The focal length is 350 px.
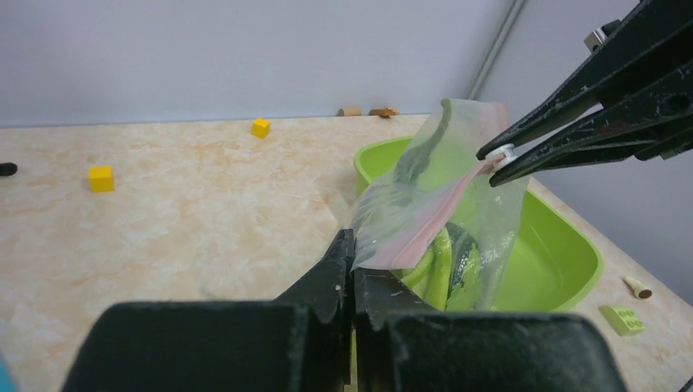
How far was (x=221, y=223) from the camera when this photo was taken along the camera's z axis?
48.5 centimetres

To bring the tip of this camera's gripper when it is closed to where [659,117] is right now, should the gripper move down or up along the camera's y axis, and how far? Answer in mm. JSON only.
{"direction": "up", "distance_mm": 50}

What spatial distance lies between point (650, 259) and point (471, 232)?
750mm

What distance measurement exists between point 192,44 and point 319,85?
26.0 cm

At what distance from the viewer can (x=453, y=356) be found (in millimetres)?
32

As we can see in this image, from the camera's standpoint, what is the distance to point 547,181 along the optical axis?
853 millimetres

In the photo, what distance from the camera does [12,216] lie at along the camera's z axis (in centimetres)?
41.3

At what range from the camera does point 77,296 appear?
364 mm

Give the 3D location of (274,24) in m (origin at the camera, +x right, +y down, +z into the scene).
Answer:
(-0.140, -0.308, 0.628)

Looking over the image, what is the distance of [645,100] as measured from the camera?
140 mm

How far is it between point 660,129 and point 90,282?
0.49m

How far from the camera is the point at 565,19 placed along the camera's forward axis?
76.7 centimetres

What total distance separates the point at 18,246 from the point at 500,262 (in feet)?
1.62

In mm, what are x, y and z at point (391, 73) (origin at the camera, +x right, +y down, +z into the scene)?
(93, -288, 829)

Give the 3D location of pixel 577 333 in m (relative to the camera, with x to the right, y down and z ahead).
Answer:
(0.021, 0.013, 0.033)

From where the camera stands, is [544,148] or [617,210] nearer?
[544,148]

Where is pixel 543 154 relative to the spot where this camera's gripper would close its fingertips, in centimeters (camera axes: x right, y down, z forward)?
(9.1, -3.9, 1.8)

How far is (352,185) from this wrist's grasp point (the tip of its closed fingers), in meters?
0.47

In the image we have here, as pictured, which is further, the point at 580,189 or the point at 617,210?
the point at 580,189

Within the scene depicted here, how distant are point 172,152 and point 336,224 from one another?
0.955ft

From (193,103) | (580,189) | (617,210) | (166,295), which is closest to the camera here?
(166,295)

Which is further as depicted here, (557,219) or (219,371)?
(557,219)

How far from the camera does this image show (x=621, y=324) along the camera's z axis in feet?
1.69

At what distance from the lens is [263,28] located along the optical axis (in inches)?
24.59

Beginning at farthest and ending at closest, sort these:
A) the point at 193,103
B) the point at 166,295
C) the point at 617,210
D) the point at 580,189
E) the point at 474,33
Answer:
the point at 474,33 > the point at 580,189 > the point at 617,210 > the point at 193,103 > the point at 166,295

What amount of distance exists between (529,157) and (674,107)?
55 mm

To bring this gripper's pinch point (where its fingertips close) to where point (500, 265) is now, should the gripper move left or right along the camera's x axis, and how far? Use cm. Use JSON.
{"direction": "right", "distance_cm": 8.1}
